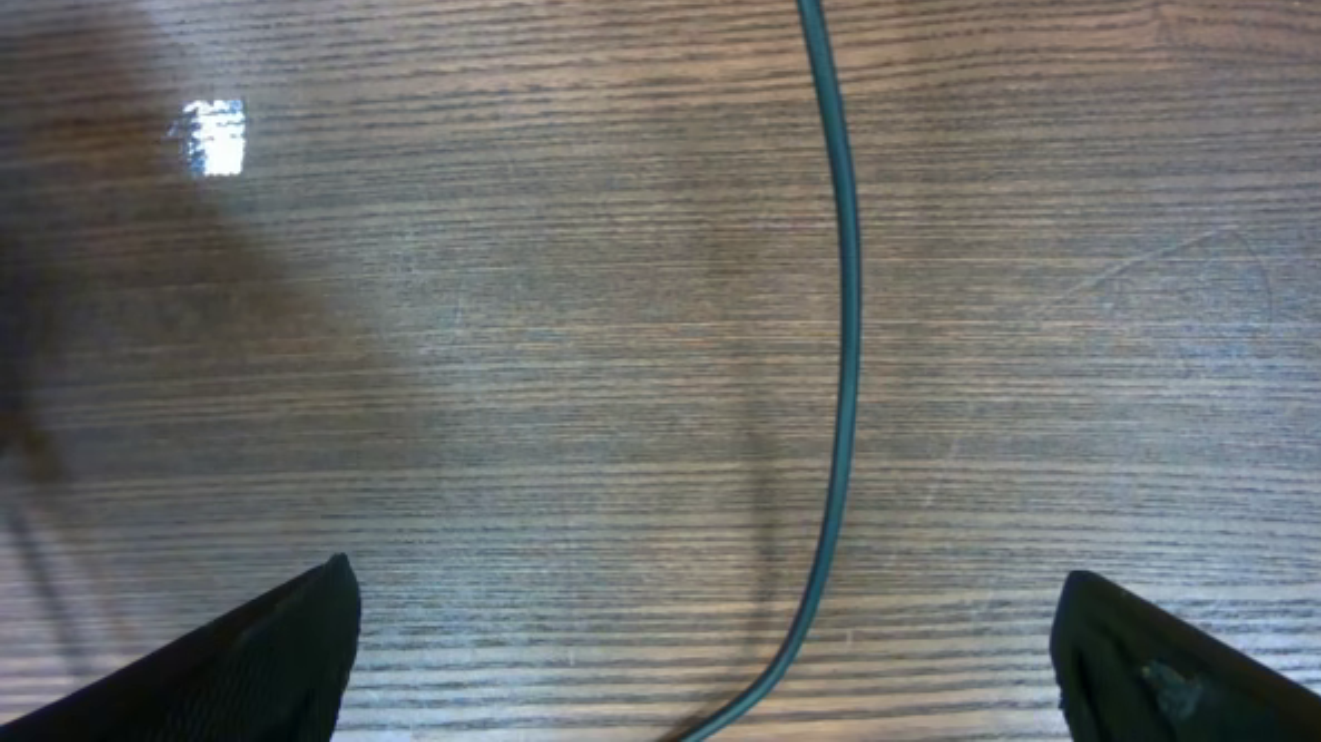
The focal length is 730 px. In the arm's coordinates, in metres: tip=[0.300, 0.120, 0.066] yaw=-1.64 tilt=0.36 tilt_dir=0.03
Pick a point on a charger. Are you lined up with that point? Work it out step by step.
Charger: at (849, 275)
Spot straight below the gripper: (720, 462)
Error right in the picture ≈ 0.029 m
Error up in the picture ≈ 0.045 m
Picture right, in the arm's axes = (cos(yaw), sin(yaw)) = (cos(-1.64), sin(-1.64)) = (-0.069, -0.998)
Picture up, in the arm's axes = (-sin(yaw), cos(yaw)) = (0.998, -0.069)
Move = error right × picture right + error up × picture up = 0.029 × (-0.069, -0.998) + 0.045 × (0.998, -0.069) = (0.043, -0.032) m
Goal = tip + move = (0.300, 0.120) + (0.043, -0.032) = (0.343, 0.088) m
Distance to move = √(0.043² + (-0.032)²) = 0.054 m
Lined up (within 0.02 m)? 0.054 ≥ 0.02, so no
